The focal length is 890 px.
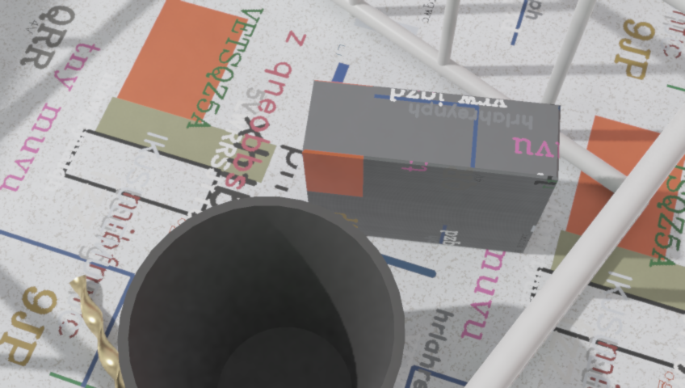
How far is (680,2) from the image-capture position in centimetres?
26.0

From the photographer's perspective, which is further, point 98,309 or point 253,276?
point 98,309

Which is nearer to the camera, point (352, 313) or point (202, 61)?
point (352, 313)

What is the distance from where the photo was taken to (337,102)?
0.305 meters

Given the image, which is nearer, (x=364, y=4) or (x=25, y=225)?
(x=25, y=225)

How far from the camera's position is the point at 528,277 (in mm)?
352

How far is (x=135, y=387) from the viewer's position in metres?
0.243

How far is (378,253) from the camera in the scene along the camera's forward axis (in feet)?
0.847

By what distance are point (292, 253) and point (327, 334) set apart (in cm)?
5.6

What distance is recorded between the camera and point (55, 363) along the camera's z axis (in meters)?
0.340

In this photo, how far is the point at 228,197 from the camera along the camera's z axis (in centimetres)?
36.8

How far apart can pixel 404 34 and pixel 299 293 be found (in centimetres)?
13.5

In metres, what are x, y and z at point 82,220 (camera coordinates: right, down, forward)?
(-0.106, 0.011, 0.365)

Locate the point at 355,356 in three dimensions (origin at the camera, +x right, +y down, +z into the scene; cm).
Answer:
(0.4, 5.8, 31.7)

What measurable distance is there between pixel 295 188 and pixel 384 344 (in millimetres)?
120

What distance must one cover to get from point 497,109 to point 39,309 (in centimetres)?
19.2

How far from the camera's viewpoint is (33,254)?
1.177 feet
